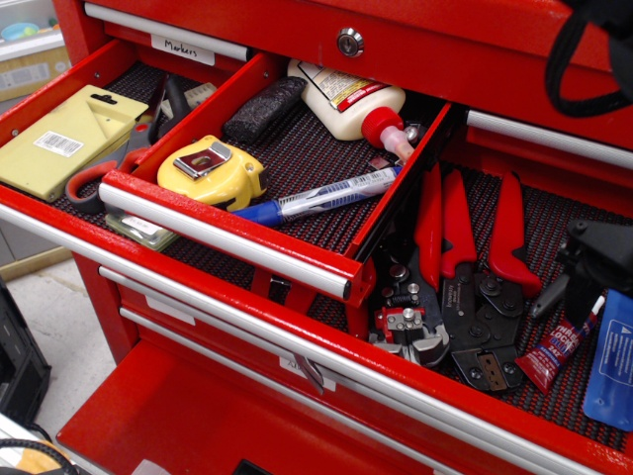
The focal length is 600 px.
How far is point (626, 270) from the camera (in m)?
0.293
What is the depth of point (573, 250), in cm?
31.9
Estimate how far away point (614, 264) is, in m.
0.297
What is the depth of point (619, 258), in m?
0.295
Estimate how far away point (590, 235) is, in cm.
30.5
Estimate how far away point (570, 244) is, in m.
0.316
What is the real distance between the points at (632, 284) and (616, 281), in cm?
0.7
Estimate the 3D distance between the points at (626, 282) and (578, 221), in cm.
3.9
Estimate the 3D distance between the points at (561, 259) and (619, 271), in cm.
2.9
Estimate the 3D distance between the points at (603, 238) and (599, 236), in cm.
0.2
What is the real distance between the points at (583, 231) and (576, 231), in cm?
0.3
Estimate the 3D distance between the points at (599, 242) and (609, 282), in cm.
2.7
